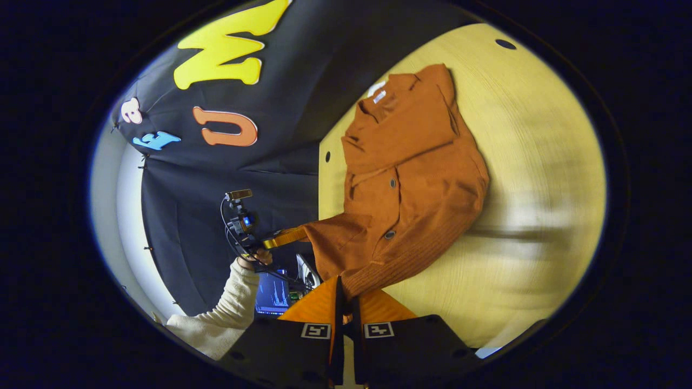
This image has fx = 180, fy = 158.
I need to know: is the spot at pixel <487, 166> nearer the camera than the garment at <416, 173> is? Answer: yes
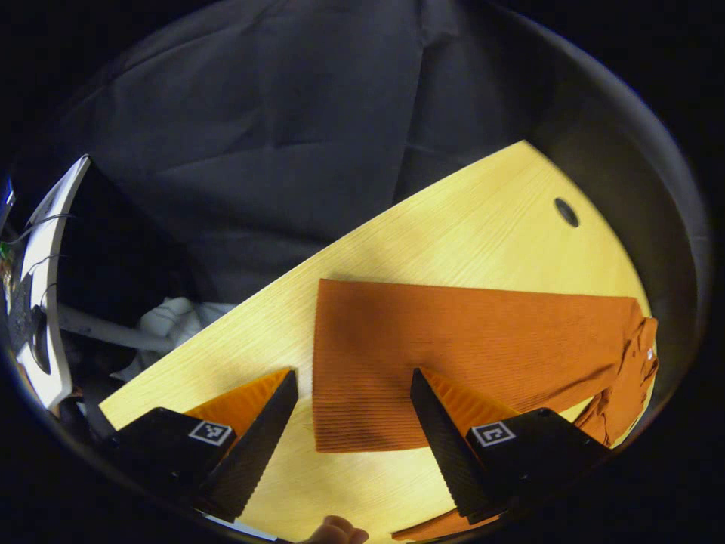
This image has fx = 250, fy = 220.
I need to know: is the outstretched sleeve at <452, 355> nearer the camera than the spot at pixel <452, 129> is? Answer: yes
